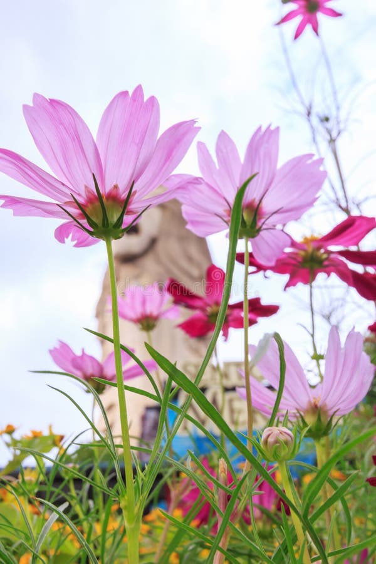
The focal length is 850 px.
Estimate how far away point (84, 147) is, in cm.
34.6
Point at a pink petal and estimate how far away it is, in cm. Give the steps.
Location: (128, 137)
Endpoints: (120, 190), (139, 86)
Span in pixels = √((139 - 120)² + (190 - 86)²) = 106 px
Physical span ≈ 4.3 cm
Distance from the camera = focal length × physical span / span in pixels = 850 × 4.3 / 106 = 34.5 cm
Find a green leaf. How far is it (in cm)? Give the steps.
Location: (281, 378)
Endpoints: (272, 425), (279, 335)
Span in pixels = √((279 - 272)² + (425 - 335)²) = 90 px
Physical span ≈ 3.6 cm
Distance from the camera = focal length × physical span / span in pixels = 850 × 3.6 / 90 = 34.0 cm
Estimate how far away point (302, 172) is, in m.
0.419
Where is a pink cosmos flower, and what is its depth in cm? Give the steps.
Location: (259, 193)
Endpoints: (175, 194), (319, 188)
Span in pixels = √((319 - 175)² + (194 - 188)²) = 144 px
Physical span ≈ 7.2 cm
Distance from the camera = focal length × physical span / span in pixels = 850 × 7.2 / 144 = 42.5 cm
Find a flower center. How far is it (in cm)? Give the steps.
Location: (250, 220)
Endpoints: (247, 237), (254, 200)
Span in pixels = √((254 - 247)² + (237 - 200)²) = 38 px
Physical span ≈ 1.8 cm
Distance from the camera = focal length × physical span / span in pixels = 850 × 1.8 / 38 = 40.3 cm
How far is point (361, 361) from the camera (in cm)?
39.0
